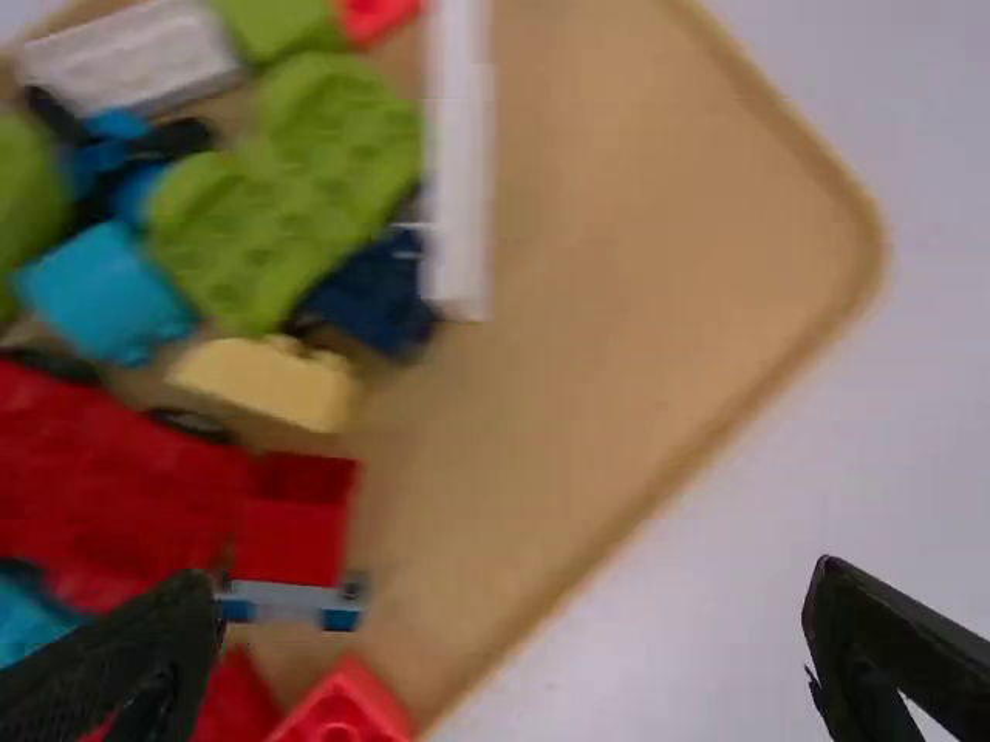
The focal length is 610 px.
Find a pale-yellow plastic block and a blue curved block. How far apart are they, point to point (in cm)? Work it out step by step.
Pale-yellow plastic block: at (269, 377), depth ≈ 18.0 cm
Blue curved block: at (95, 289), depth ≈ 18.1 cm
Offset in the image plane ≈ 6.0 cm
Depth offset = 18.1 - 18.0 = 0.1 cm
Distance = sqrt(offset in the image plane^2 + depth offset^2) = sqrt(6.0^2 + 0.1^2) = 6.0 cm
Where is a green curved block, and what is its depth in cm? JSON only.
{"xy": [33, 192], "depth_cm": 17.2}
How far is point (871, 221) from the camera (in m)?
0.23
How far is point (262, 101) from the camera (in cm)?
19.2
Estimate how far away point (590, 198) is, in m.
0.23
